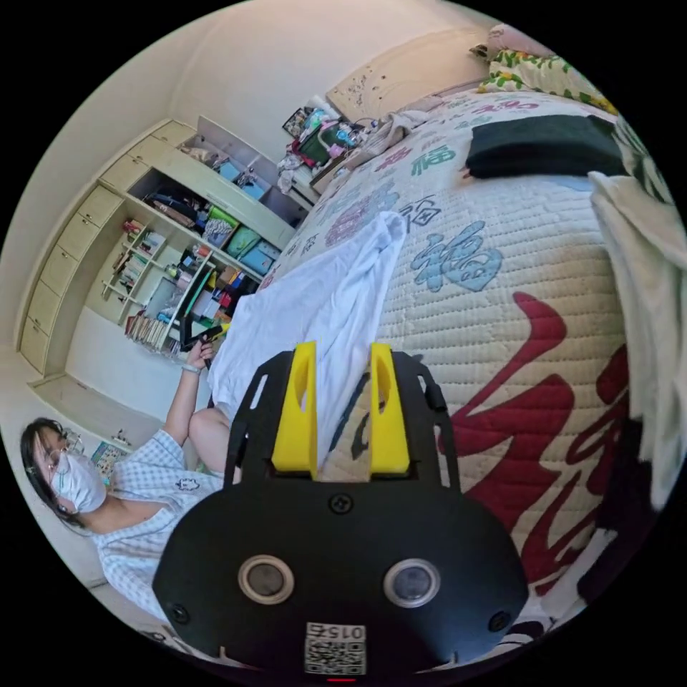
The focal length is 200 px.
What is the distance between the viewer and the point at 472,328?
12.5 centimetres

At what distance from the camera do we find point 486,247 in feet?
0.44

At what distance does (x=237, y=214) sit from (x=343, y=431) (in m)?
2.63

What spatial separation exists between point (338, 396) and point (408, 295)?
0.12 meters

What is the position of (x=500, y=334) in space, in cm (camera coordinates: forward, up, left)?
(10.9, 1.0, -10.1)

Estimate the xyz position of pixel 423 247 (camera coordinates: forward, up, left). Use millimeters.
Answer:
(189, 109, -82)

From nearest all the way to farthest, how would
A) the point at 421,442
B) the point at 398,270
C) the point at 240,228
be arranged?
the point at 421,442
the point at 398,270
the point at 240,228

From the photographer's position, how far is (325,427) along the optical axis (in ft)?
0.60

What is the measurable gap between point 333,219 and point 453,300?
44.1 cm

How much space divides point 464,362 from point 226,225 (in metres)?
2.65

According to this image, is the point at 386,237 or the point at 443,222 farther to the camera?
the point at 386,237

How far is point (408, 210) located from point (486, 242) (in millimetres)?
146

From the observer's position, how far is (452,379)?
0.12 m

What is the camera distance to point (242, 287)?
200.9 centimetres

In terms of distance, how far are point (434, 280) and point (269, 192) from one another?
3077 mm

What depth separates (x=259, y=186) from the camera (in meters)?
2.02

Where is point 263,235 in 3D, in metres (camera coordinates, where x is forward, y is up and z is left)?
(2.085, 1.371, 0.987)

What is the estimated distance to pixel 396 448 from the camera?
64 millimetres

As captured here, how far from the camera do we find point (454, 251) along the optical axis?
0.515 ft

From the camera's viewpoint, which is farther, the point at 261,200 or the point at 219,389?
the point at 261,200

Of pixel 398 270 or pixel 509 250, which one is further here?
pixel 398 270

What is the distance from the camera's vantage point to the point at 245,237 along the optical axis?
2.00 m

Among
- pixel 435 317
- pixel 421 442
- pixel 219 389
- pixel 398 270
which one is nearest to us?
pixel 421 442
